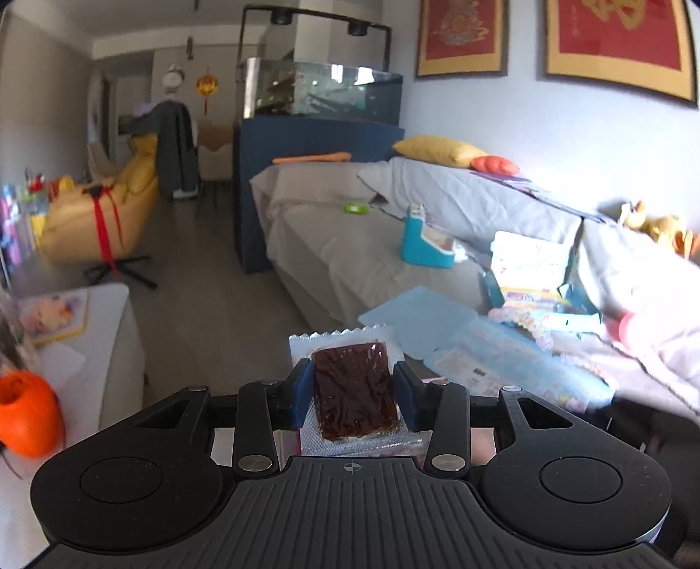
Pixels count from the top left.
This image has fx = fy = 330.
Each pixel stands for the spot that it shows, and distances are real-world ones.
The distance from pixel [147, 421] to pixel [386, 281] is 0.9 meters.
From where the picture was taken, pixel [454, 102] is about 1.5 meters away.
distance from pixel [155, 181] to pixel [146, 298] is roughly 0.6 meters
